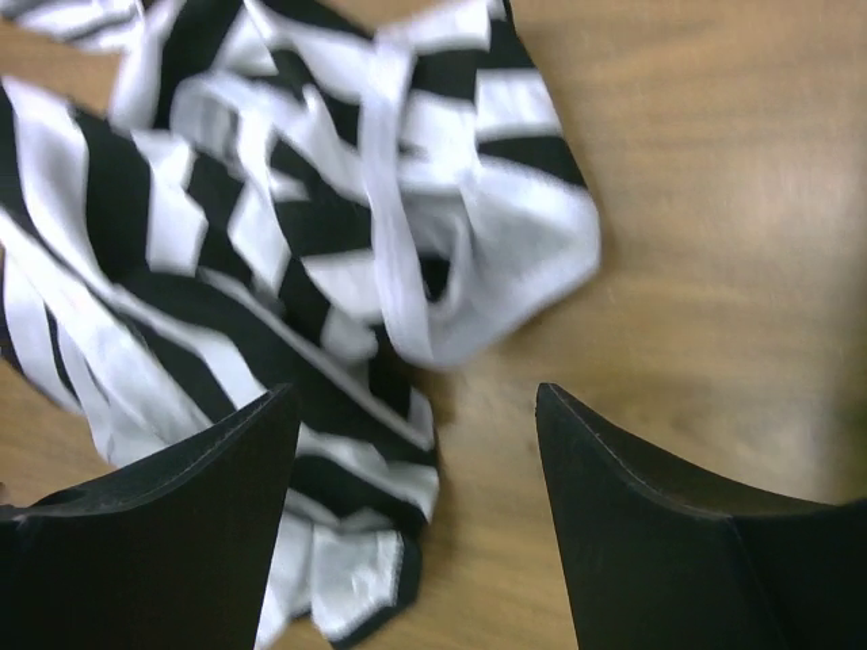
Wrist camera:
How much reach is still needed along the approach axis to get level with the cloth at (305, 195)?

4.7 centimetres

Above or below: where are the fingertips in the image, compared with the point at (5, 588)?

above

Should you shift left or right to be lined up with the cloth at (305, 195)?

left

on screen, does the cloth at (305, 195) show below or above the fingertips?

above

